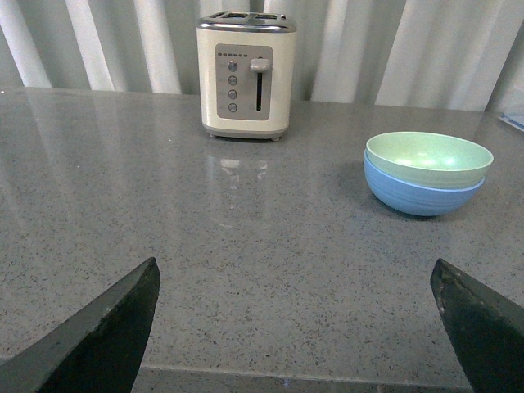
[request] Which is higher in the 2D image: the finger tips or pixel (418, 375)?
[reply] the finger tips
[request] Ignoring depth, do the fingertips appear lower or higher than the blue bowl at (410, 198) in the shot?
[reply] lower
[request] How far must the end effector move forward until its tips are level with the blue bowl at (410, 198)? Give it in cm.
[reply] 22.6
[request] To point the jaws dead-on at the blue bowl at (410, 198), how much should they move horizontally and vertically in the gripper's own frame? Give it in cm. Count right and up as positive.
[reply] (+15.1, -10.2)
